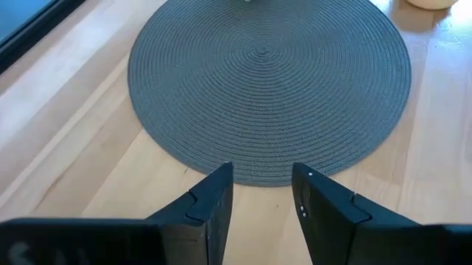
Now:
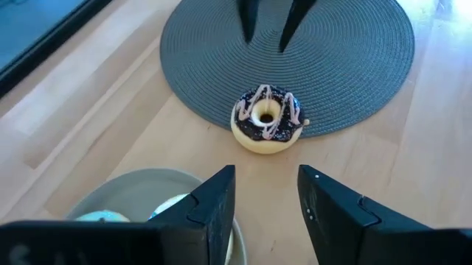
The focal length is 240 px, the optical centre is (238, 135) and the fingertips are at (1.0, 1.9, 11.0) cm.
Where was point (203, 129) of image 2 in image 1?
[178, 174]
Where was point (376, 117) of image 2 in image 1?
[374, 157]
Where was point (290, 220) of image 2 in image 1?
out of view
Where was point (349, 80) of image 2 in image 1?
[342, 113]
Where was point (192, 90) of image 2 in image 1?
[164, 123]
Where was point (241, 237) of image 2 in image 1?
out of view
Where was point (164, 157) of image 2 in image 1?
[134, 205]
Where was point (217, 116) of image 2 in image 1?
[193, 158]
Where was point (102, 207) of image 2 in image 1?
out of view
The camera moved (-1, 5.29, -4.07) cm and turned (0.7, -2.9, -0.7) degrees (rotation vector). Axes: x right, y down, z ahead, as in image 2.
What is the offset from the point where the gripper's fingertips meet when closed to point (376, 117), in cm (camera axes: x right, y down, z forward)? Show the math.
In image 1: (374, 157)
Lens distortion: small
Corrected for the turn = (374, 157) rotated by (-0.7, 2.9, 0.7) degrees = (390, 162)
Disparity in y = 162 - 117 = 45 px
Pixels from centre = 162 - 135 = 27 px
Depth = (focal length * move down - pixels from centre * move ahead) / disparity = (240 * 5.29 - 27 * (-4.07)) / 45 = (1269.6 - (-109.89)) / 45 = 1379.49 / 45 = 30.7 cm
Right of the camera ≈ 17.9 cm
Down from the camera ≈ -2.4 cm
Offset = (right, down, depth) - fingertips = (17.9, -2.4, 30.7) - (1.0, 1.9, 11.0) = (16.9, -4.3, 19.7) cm
Between the fingers? no
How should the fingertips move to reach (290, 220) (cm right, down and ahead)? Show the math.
In image 1: out of view, so can't triangulate
Depth by eye ≈ 26.3 cm
Right of the camera = (x - centre x) * depth / focal length = (290 - 238) * 26.3 / 240 = 5.7 cm
Down from the camera = (y - centre y) * depth / focal length = (220 - 135) * 26.3 / 240 = 9.3 cm
Offset = (right, down, depth) - fingertips = (5.7, 9.3, 26.3) - (1.0, 1.9, 11.0) = (4.7, 7.4, 15.3) cm
Between the fingers? no
